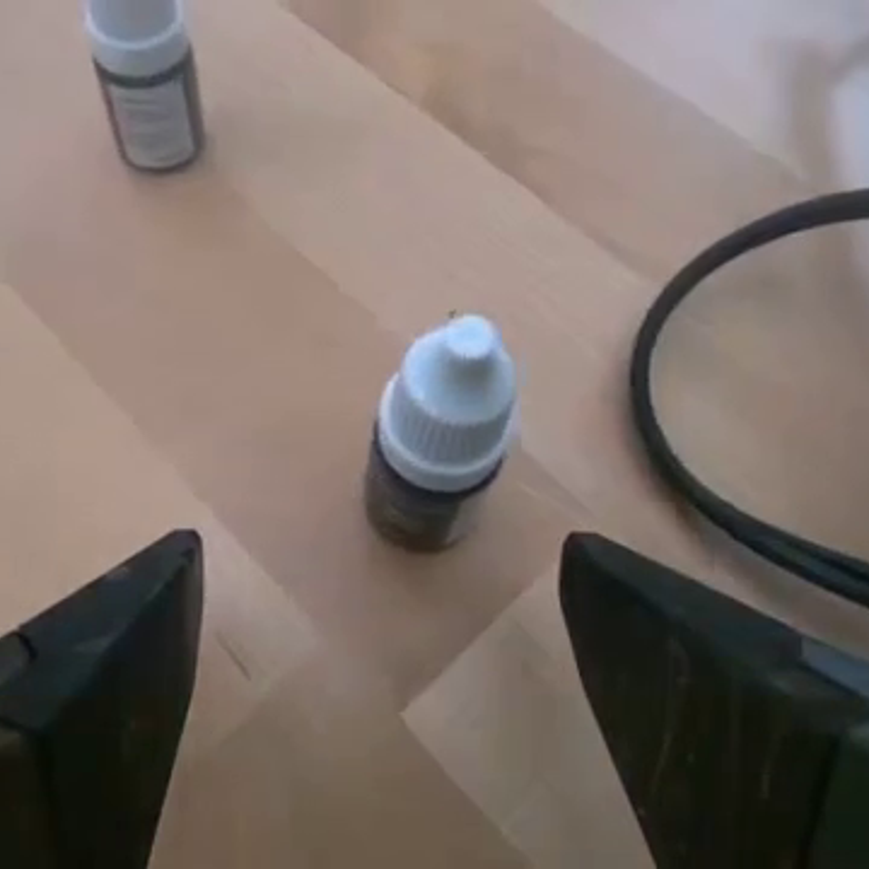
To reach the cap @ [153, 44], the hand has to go left.
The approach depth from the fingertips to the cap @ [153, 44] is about six centimetres.
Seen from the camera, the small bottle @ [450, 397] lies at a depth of nine centimetres.
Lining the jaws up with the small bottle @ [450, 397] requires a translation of zero centimetres to the right and three centimetres up.
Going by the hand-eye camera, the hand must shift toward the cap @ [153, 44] up.
